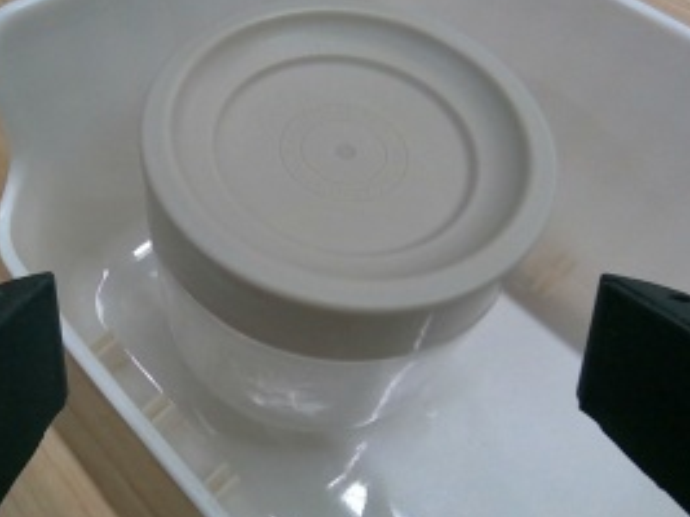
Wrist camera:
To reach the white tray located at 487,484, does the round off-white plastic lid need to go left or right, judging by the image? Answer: right
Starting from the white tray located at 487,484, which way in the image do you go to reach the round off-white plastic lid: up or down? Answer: up
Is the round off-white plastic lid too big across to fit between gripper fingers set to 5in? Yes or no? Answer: no
